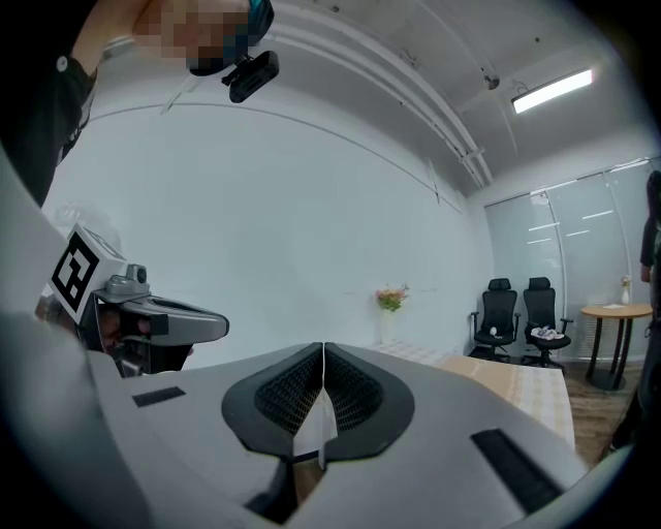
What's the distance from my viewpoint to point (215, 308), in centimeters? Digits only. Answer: 53.9
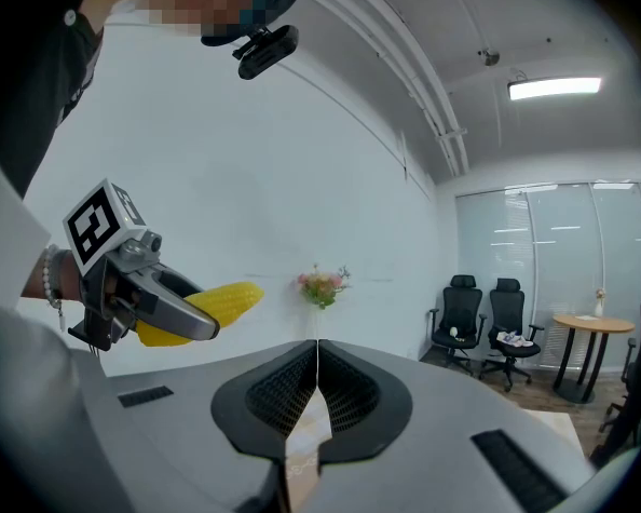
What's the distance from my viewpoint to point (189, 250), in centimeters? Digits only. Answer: 40.1
